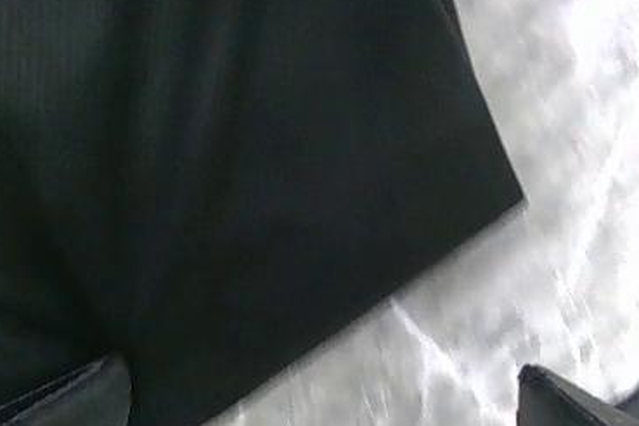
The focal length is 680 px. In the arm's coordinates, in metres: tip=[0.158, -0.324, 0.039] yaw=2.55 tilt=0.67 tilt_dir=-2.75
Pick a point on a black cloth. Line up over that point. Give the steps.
Black cloth: at (142, 137)
Going straight down, the gripper lands at: (299, 354)
Gap right in the picture ≈ -0.032 m
Gap up in the picture ≈ 0.052 m
Picture right, in the arm's axes = (cos(yaw), sin(yaw)) = (cos(2.55), sin(2.55)) = (-0.830, 0.558)
Picture up, in the arm's axes = (-sin(yaw), cos(yaw)) = (-0.558, -0.830)
Move = gap right × picture right + gap up × picture up = -0.032 × (-0.830, 0.558) + 0.052 × (-0.558, -0.830) = (-0.002, -0.061) m
New position = tip + move = (0.158, -0.324) + (-0.002, -0.061) = (0.156, -0.385) m
Length of the move = √((-0.002)² + (-0.061)²) = 0.061 m
Lined up before the move (within 0.02 m)? 0.061 ≥ 0.02, so no
